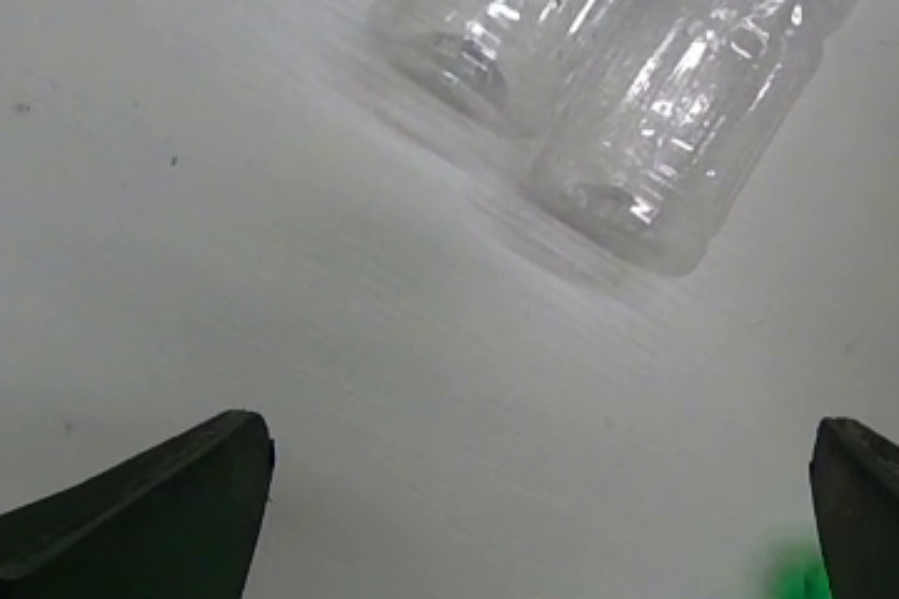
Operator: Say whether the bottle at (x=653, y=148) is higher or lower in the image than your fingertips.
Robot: higher
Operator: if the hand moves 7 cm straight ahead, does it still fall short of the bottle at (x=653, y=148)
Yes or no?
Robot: yes
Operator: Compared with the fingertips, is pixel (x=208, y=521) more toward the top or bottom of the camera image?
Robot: bottom
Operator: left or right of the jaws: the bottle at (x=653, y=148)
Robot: right
